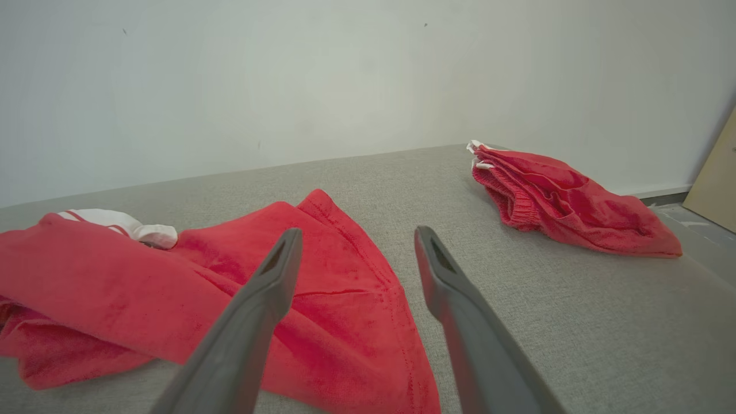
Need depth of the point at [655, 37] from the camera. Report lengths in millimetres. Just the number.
608
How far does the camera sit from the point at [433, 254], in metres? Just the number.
0.098
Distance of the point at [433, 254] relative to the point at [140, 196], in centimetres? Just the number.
47.4
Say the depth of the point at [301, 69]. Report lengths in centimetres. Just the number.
57.2
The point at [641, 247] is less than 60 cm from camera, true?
yep
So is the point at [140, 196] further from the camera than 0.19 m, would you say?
yep
